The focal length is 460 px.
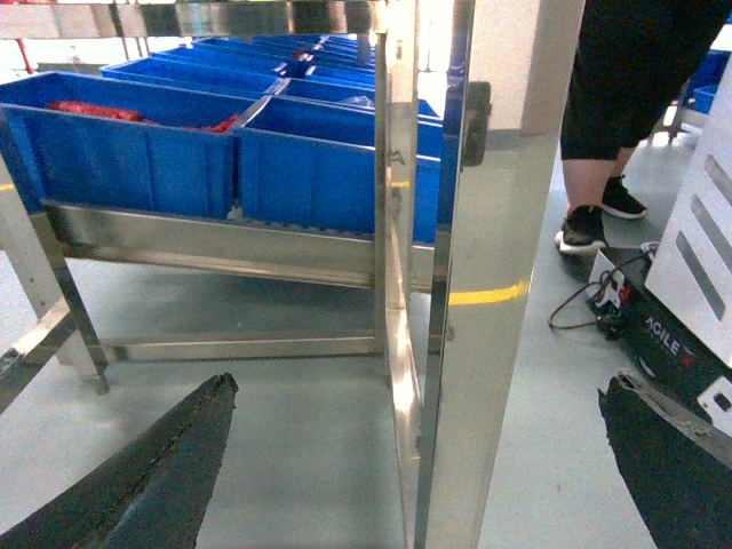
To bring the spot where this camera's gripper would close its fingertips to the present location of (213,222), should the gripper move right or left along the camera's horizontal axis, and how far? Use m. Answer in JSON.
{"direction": "left", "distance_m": 0.302}

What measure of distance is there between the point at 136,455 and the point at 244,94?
55.85 inches

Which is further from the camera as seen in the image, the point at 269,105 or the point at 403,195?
the point at 269,105

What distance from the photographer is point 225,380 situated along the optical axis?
103 mm

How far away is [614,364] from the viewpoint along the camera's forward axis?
99.4 centimetres

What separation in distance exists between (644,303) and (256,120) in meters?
0.894

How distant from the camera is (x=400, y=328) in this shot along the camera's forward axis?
0.770 meters

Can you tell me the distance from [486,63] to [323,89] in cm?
140.3

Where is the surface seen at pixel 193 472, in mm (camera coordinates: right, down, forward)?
(-34, 35, 86)

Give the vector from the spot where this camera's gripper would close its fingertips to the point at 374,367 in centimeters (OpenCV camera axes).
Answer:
(-0.7, 14.8, 85.5)

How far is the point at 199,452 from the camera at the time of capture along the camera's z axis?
8.7cm

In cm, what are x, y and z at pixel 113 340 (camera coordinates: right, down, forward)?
(-52.2, 11.0, 92.0)

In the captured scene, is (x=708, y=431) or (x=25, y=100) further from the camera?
(x=25, y=100)

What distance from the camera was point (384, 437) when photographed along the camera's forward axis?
804 mm

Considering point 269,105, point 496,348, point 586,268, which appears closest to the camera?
point 496,348

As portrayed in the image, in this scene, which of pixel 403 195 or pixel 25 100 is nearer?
pixel 403 195

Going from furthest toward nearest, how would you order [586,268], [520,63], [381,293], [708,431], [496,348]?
[586,268]
[381,293]
[496,348]
[520,63]
[708,431]

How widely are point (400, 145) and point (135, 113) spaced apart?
0.713 metres

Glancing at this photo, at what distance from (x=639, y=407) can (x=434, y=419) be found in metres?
0.181

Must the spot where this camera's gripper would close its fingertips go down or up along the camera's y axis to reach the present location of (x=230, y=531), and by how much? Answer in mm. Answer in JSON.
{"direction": "down", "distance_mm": 329}

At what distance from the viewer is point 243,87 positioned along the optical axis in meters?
1.434

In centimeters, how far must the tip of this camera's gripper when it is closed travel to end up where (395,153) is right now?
65.7

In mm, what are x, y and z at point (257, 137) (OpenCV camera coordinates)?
(-202, -259, 801)

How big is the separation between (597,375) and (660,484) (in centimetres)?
98.7

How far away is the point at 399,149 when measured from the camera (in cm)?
71.2

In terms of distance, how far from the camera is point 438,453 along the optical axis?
0.879 ft

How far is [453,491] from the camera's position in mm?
286
